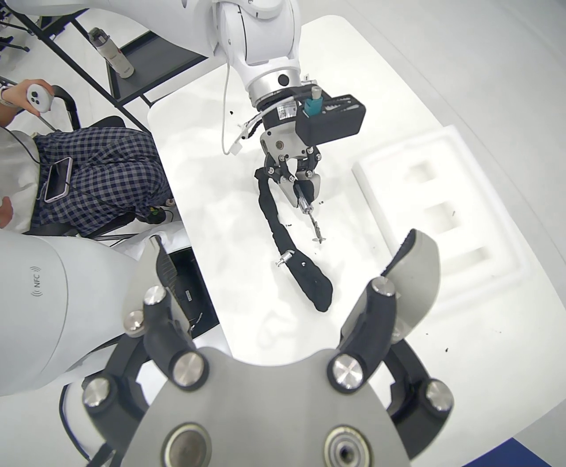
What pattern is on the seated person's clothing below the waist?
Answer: A dark checked pattern.
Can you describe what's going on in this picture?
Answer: A white robot arm with a gripper reaches over a white table, holding a small metal item near a long black piece of material. A white tray with recesses sits on the table, and a seated person in checked bottoms is off to the side. Another gripper's fingers fill the bottom of the view.
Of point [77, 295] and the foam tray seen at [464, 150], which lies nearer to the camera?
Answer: Point [77, 295].
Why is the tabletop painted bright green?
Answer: It isn't green; it's white.
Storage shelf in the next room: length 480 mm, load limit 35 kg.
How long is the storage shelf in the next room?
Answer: The storage shelf is listed as 480 mm long.
